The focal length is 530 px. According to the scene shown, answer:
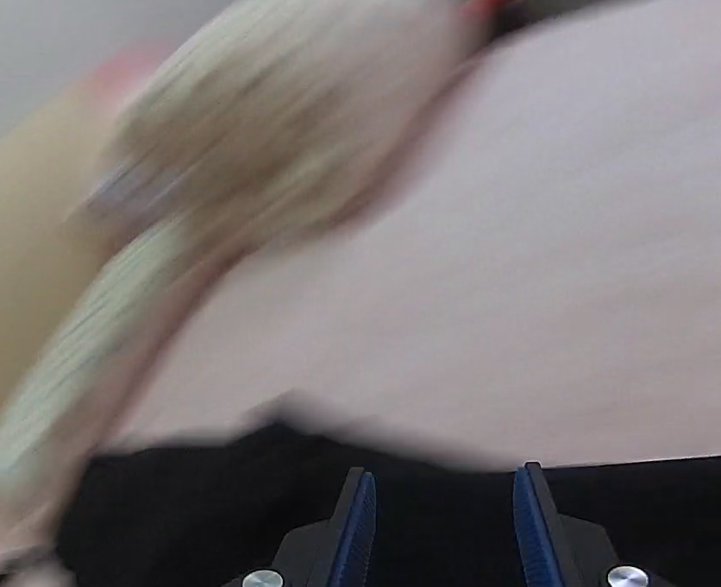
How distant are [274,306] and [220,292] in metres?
0.221

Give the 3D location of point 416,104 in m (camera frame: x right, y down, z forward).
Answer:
(0.078, -0.291, 0.785)

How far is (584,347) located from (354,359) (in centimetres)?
22.1

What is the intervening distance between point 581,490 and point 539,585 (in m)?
0.190

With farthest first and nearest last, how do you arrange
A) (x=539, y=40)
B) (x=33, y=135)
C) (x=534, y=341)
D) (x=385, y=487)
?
(x=33, y=135) → (x=539, y=40) → (x=534, y=341) → (x=385, y=487)

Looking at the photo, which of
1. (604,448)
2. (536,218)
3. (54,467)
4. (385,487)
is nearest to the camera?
(604,448)

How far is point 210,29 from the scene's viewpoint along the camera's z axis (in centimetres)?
81.6

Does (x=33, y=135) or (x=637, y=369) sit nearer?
(x=637, y=369)

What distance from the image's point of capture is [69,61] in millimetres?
1309

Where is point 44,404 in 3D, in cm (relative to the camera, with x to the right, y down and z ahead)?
(-50.9, 15.8, 72.7)

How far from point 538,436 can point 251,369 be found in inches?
14.79

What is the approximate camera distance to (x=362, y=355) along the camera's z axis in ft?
1.581

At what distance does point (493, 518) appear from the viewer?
0.265 metres

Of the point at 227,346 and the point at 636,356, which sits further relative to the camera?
the point at 227,346

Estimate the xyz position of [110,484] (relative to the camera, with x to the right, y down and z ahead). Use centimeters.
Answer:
(-26.8, 18.9, 49.0)

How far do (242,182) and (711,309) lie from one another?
738 millimetres

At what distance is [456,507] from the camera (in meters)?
0.284

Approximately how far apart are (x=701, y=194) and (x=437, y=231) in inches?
11.07

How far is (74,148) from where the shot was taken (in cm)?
119.2

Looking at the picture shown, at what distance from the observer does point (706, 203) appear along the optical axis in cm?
35.1

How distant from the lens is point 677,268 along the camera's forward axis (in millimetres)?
326

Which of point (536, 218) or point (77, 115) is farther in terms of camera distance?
point (77, 115)

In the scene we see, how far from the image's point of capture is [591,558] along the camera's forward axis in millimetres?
76
